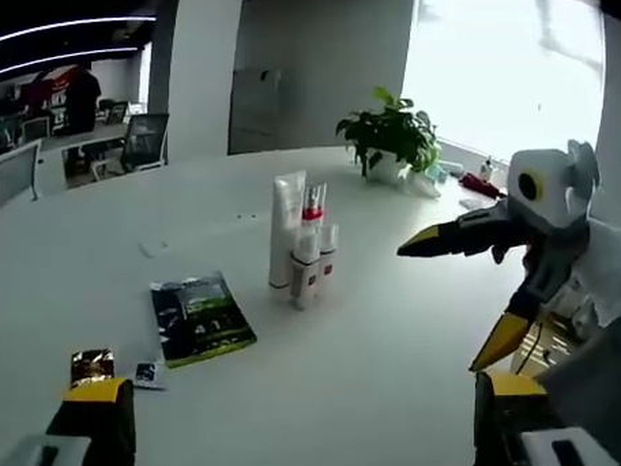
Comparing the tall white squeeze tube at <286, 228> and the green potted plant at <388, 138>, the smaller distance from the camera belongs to the tall white squeeze tube.
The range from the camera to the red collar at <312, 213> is 39.4 centimetres.
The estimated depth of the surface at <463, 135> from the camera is 210.6 centimetres.
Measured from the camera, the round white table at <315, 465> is 20.1 centimetres away.
